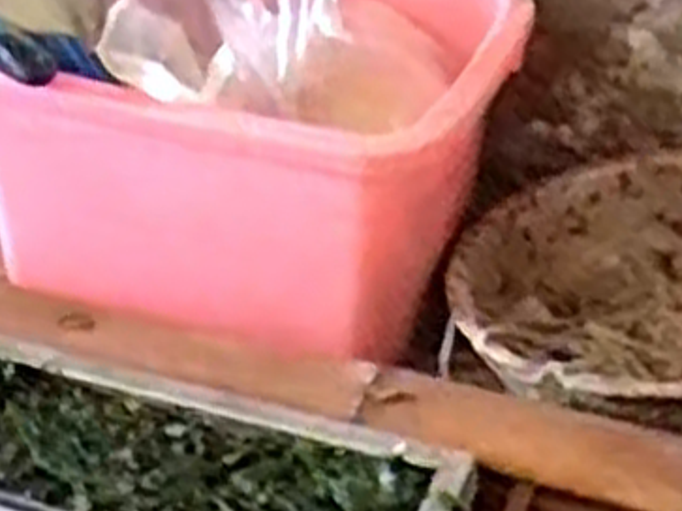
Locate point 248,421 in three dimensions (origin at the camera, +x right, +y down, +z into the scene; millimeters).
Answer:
(-36, 65, 580)

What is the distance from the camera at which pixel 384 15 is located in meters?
0.80

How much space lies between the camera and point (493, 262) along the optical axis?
76.8 centimetres

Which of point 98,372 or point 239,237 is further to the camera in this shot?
point 239,237

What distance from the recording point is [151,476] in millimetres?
563

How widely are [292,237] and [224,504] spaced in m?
0.30

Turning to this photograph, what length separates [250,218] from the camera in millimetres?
819

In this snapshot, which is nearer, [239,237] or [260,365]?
[260,365]

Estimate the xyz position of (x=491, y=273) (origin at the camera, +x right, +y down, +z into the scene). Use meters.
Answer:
(0.078, 0.009, 0.772)

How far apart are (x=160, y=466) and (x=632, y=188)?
1.139 feet

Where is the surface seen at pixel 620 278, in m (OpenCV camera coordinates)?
(0.147, 0.012, 0.787)

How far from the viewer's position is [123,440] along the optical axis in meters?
0.57

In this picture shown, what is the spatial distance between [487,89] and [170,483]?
246 mm

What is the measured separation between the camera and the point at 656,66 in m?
0.78

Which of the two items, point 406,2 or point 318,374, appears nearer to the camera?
point 318,374

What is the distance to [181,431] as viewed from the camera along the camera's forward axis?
579mm

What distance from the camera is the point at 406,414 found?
570 millimetres

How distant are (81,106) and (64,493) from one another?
0.22 metres

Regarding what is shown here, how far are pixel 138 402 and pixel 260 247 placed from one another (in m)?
0.26

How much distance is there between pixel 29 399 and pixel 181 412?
6.4 centimetres

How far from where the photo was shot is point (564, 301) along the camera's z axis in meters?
0.76
